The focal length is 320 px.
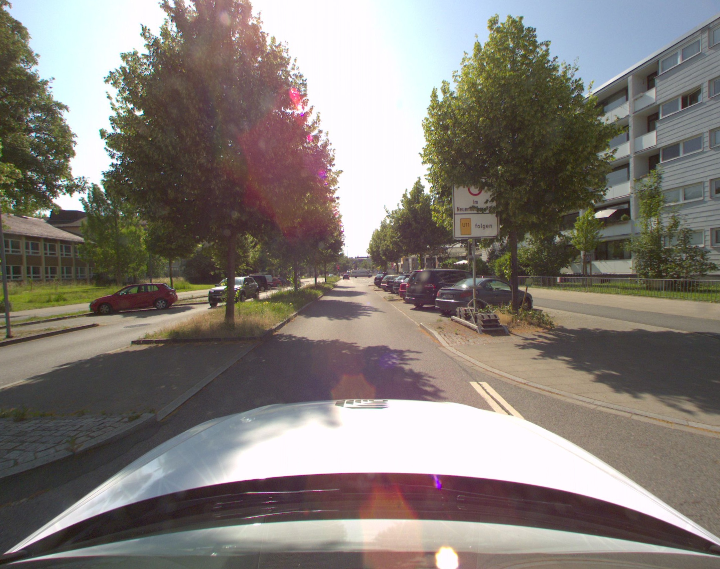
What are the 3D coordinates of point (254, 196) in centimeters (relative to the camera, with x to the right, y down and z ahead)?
(-247, -203, 747)

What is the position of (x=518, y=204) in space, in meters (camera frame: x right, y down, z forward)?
(4.15, -2.08, 8.44)

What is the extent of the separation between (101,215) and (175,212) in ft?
133

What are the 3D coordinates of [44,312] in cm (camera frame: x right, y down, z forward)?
(-1668, 146, 1689)

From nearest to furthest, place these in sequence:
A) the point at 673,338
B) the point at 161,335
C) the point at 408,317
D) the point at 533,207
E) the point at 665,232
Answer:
1. the point at 673,338
2. the point at 161,335
3. the point at 533,207
4. the point at 408,317
5. the point at 665,232

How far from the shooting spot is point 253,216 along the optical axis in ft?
26.9

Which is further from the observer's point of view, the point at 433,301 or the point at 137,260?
the point at 137,260

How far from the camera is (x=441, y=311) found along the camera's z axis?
12185 mm

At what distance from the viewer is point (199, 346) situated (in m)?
6.80

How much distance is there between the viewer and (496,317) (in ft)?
25.8

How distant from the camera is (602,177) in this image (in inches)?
325

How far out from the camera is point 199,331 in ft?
25.5

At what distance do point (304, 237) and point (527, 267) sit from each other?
1705 centimetres

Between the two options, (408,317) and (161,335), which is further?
(408,317)

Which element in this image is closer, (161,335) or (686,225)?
(161,335)

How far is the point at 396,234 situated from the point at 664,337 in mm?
15188

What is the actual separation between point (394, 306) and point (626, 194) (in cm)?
1976

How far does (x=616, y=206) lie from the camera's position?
2312cm

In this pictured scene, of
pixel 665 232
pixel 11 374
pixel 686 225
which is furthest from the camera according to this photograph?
pixel 665 232

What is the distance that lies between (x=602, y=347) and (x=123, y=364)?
8.51 metres

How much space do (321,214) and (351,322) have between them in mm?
10413

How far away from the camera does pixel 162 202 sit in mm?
7843

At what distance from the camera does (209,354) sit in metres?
5.94
